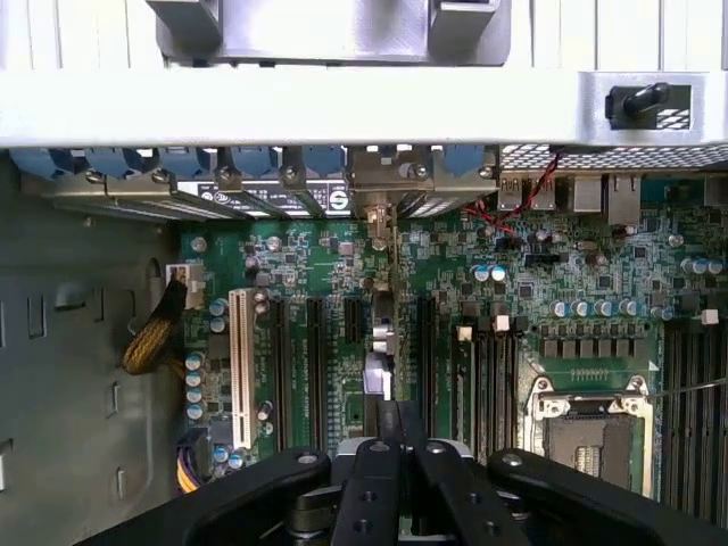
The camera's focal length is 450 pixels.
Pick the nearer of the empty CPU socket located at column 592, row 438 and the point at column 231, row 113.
Of the empty CPU socket located at column 592, row 438 and the point at column 231, row 113, nearest the camera position is the point at column 231, row 113.
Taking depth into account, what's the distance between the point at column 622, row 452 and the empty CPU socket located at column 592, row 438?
The straight-line distance between the point at column 622, row 452 and the empty CPU socket located at column 592, row 438 is 0.021m.
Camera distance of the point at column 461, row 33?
The depth of the point at column 461, row 33 is 0.242m.
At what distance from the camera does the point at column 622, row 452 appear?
The camera is separated from the point at column 622, row 452 by 0.257m.
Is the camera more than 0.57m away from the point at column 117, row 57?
Nope.
